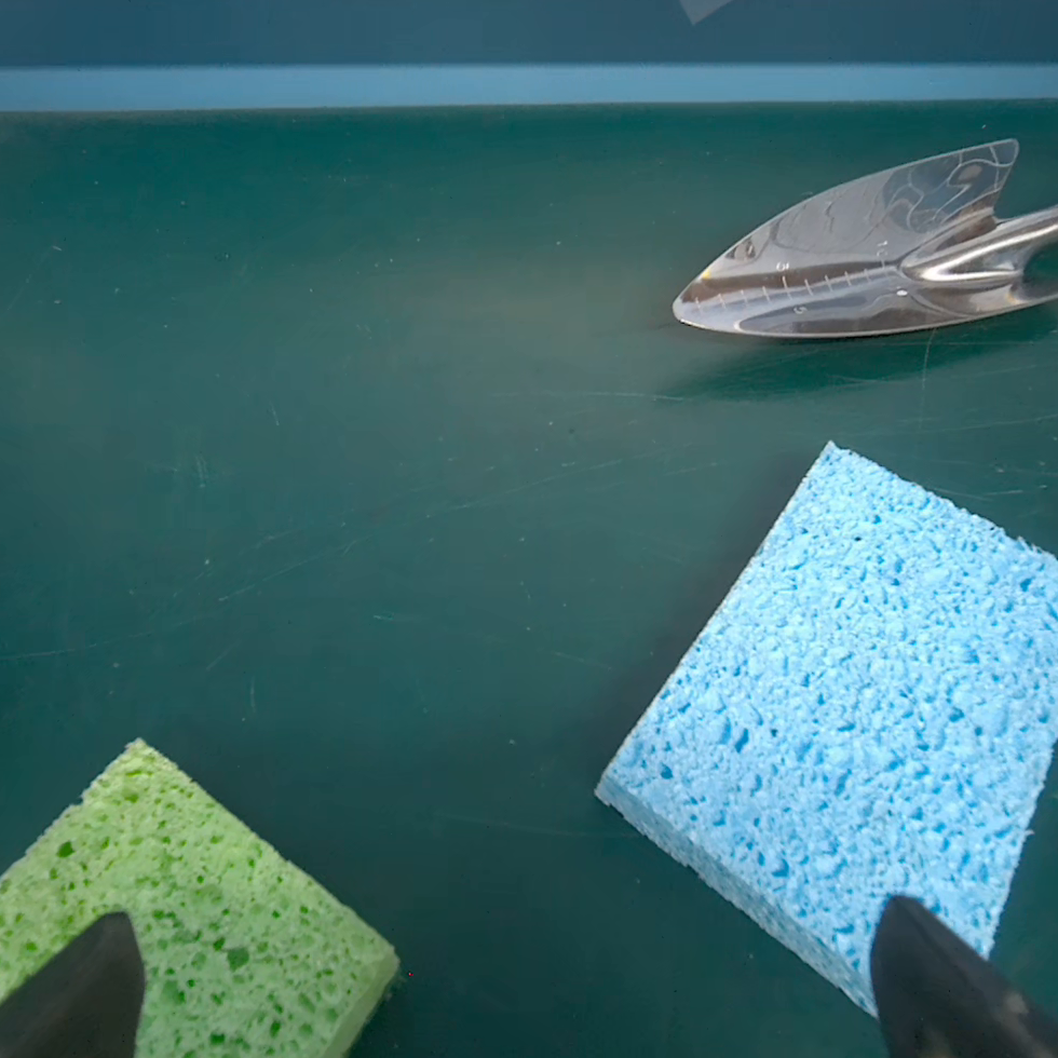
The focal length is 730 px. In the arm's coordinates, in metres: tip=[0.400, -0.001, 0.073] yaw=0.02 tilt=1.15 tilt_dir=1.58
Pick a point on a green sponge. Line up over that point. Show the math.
Green sponge: at (177, 846)
Going straight down, the gripper lands at: (495, 1001)
Gap right in the image ≈ -0.061 m
Gap up in the image ≈ 0.022 m
Image right, in the arm's axes = (cos(yaw), sin(yaw)) = (cos(0.02), sin(0.02)) = (1.000, 0.020)
Image up, in the arm's axes = (-sin(yaw), cos(yaw)) = (-0.020, 1.000)
Move = gap right × image right + gap up × image up = -0.061 × (1.000, 0.020) + 0.022 × (-0.020, 1.000) = (-0.061, 0.021) m
Target = tip + move = (0.400, -0.001) + (-0.061, 0.021) = (0.339, 0.020) m
Distance to move = √((-0.061)² + 0.021²) = 0.065 m
Already lined up (within 0.02 m)? 0.065 ≥ 0.02, so no
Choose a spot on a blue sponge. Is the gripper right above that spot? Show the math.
Blue sponge: at (862, 701)
Going straight down, the gripper lands at: (495, 1001)
Gap right in the image ≈ 0.081 m
Gap up in the image ≈ 0.050 m
Image right, in the arm's axes = (cos(yaw), sin(yaw)) = (cos(0.02), sin(0.02)) = (1.000, 0.020)
Image up, in the arm's axes = (-sin(yaw), cos(yaw)) = (-0.020, 1.000)
Move = gap right × image right + gap up × image up = 0.081 × (1.000, 0.020) + 0.050 × (-0.020, 1.000) = (0.080, 0.052) m
Target = tip + move = (0.400, -0.001) + (0.080, 0.052) = (0.480, 0.051) m
Distance to move = √(0.080² + 0.052²) = 0.095 m
Lined up (within 0.02 m)? 0.095 ≥ 0.02, so no
